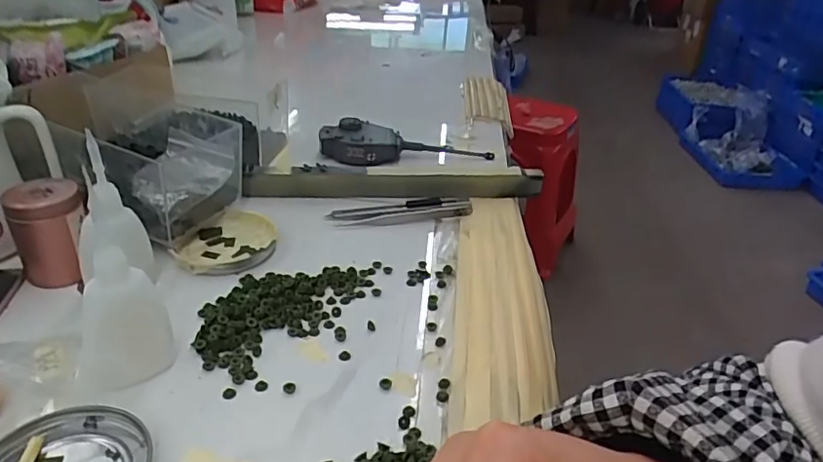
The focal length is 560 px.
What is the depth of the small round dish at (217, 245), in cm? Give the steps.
Opposite edges: (193, 273), (268, 218)
True size across the view ~ 7.3 cm
Apparent size = sqrt((268 - 193)**2 + (273 - 218)**2) = 93 px
Depth = focal length * true size / apparent size = 560 * 7.3 / 93 = 44.0 cm
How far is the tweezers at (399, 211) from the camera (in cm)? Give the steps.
Opposite edges: (326, 217), (471, 204)
True size across the view ~ 13.1 cm
Apparent size = sqrt((471 - 326)**2 + (217 - 204)**2) = 146 px
Depth = focal length * true size / apparent size = 560 * 13.1 / 146 = 50.2 cm
